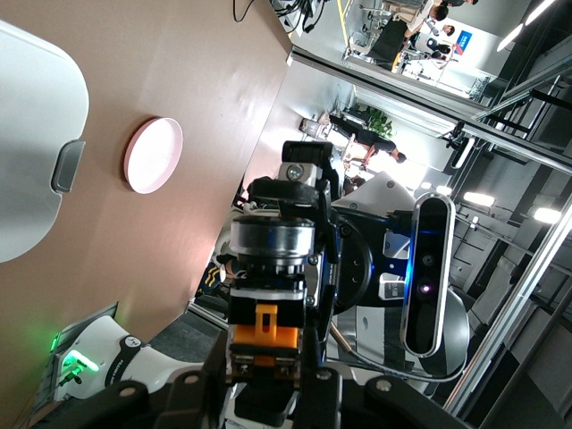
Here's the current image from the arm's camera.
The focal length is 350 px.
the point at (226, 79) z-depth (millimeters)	1011
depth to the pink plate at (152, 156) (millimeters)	830
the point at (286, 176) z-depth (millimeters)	218
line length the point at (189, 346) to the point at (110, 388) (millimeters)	1483
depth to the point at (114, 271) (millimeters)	898
